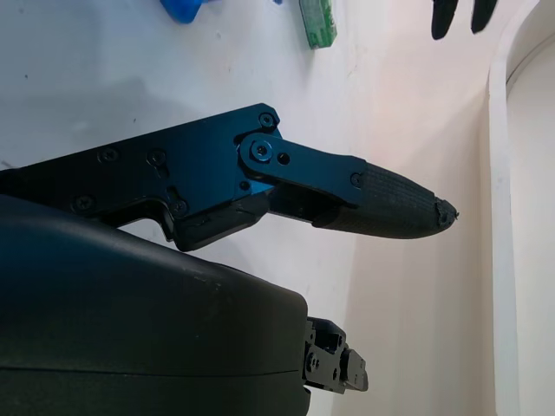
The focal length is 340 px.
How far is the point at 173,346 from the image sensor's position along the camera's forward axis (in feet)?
0.199

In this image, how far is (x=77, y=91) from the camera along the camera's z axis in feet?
0.512

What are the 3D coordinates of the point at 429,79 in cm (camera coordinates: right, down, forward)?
(31.7, -28.4, 74.1)

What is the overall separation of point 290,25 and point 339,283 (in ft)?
1.213

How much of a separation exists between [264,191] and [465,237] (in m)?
0.591

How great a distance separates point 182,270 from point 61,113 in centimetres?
12.9

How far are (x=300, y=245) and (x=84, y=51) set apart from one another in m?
0.284

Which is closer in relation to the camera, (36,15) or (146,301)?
(146,301)

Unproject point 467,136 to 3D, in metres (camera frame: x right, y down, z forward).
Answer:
(0.362, -0.143, 0.670)

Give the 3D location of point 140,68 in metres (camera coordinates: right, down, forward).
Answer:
(-0.079, -0.078, 0.186)

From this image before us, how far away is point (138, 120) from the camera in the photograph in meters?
0.186

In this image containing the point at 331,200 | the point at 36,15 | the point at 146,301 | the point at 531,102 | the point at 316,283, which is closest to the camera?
the point at 146,301

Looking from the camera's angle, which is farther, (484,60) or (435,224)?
(484,60)

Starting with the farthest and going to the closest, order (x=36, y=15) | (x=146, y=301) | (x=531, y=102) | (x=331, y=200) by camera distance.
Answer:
1. (x=531, y=102)
2. (x=36, y=15)
3. (x=331, y=200)
4. (x=146, y=301)

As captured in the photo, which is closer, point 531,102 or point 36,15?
point 36,15

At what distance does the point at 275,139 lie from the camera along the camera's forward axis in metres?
0.087

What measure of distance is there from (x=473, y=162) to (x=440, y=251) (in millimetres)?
196

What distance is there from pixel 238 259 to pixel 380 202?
0.665ft

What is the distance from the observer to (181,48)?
21.3 centimetres

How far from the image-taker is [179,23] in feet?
0.694

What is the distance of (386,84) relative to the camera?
2.515ft

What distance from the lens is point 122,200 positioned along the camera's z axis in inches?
2.85

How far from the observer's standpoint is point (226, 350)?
68 mm
